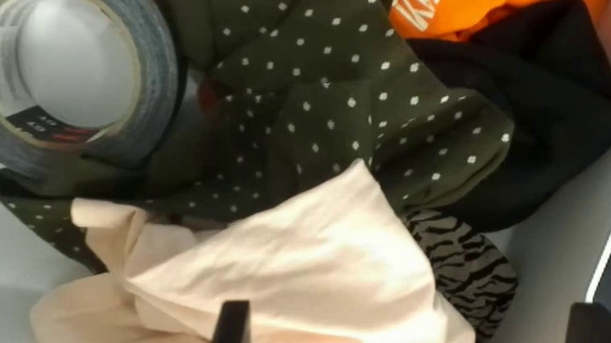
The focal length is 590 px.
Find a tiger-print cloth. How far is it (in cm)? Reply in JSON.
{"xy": [465, 276], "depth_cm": 37.0}
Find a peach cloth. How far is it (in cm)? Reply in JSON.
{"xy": [304, 270], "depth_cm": 28.0}
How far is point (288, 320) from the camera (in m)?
0.288
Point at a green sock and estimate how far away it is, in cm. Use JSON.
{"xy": [337, 100], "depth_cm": 27.7}
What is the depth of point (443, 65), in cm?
30.0
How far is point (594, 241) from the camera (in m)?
0.307
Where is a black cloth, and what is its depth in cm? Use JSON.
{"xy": [561, 100], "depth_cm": 29.6}
